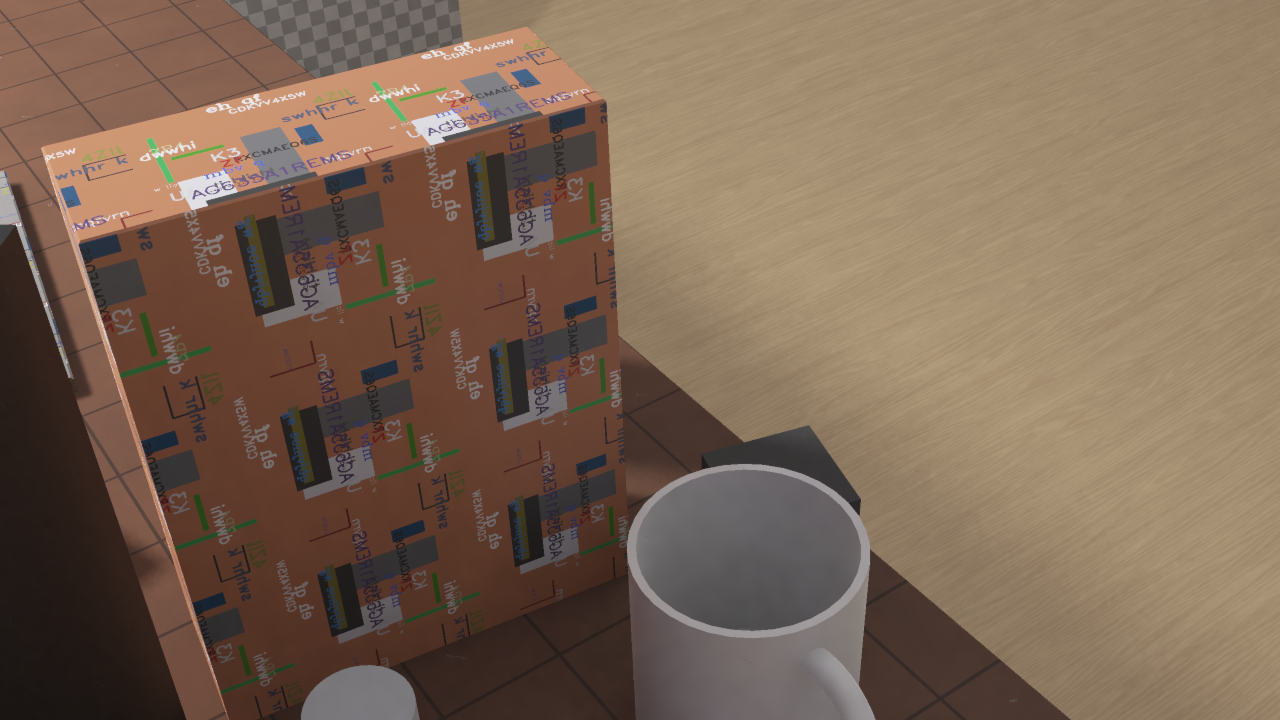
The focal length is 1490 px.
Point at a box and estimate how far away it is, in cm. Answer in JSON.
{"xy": [365, 353], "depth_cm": 48.1}
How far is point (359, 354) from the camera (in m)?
0.480
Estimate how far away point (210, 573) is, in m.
0.501
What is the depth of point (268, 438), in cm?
48.2
